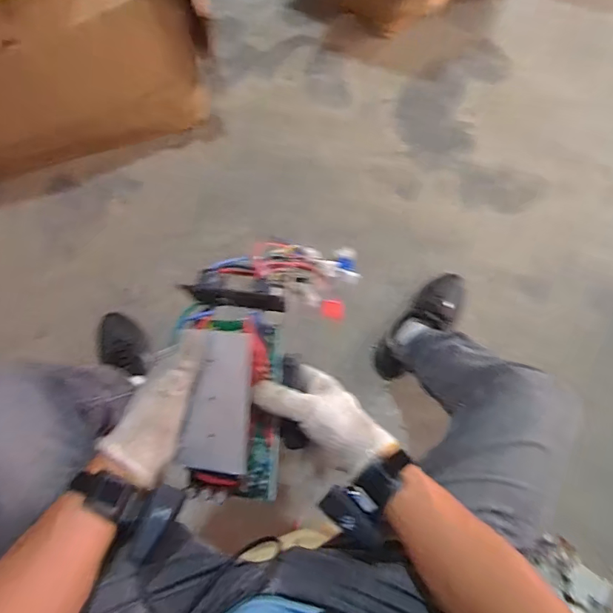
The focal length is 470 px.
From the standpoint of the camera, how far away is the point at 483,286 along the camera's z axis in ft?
3.536

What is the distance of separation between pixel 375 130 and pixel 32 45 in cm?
74.3

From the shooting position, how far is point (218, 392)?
0.490 m

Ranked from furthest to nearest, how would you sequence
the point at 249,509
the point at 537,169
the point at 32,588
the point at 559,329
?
the point at 537,169
the point at 559,329
the point at 249,509
the point at 32,588

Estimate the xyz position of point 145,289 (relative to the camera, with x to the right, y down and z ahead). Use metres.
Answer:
(-0.371, -0.038, 1.082)

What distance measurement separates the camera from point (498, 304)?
3.480 feet

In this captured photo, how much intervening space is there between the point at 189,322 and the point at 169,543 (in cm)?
23.4

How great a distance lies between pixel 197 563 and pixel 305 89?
107.6 centimetres

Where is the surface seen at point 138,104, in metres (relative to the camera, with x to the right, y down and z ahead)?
(-0.373, -0.448, 1.040)

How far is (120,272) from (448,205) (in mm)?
795

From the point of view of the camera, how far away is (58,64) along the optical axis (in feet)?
2.934

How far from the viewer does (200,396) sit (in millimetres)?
493

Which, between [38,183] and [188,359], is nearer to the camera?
[188,359]

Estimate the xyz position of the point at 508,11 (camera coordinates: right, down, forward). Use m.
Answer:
(0.537, -0.785, 1.249)

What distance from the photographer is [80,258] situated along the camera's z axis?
1.116 meters

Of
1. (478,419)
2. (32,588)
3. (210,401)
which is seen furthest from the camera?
(478,419)

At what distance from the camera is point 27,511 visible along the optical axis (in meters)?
0.439

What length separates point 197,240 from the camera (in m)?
1.130

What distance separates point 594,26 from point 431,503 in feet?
4.450

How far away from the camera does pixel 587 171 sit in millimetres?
1133

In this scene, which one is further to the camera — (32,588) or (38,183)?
(38,183)

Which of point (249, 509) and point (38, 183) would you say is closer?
point (249, 509)

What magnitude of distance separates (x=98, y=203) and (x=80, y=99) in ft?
0.740
